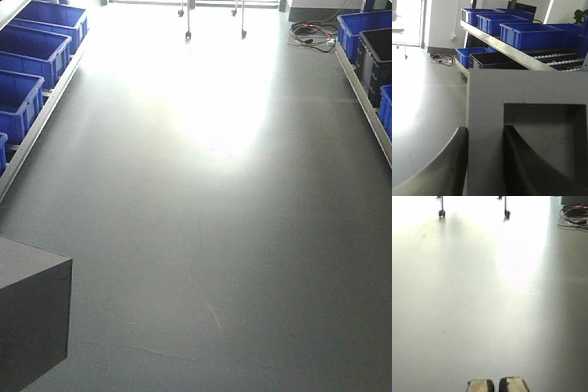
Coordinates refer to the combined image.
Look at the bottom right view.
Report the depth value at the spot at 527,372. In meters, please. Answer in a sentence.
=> The spot at 527,372 is at a depth of 1.711m.
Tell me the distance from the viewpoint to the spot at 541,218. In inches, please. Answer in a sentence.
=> Measured from the camera, the spot at 541,218 is 130.4in away.
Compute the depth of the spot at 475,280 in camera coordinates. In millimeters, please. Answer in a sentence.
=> The camera is separated from the spot at 475,280 by 2394mm.
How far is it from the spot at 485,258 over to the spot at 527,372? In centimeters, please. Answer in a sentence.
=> Taking depth into account, the spot at 485,258 and the spot at 527,372 are 109.3cm apart.
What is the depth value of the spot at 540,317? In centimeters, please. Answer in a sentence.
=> From where the picture was taken, the spot at 540,317 is about 206.5cm away.
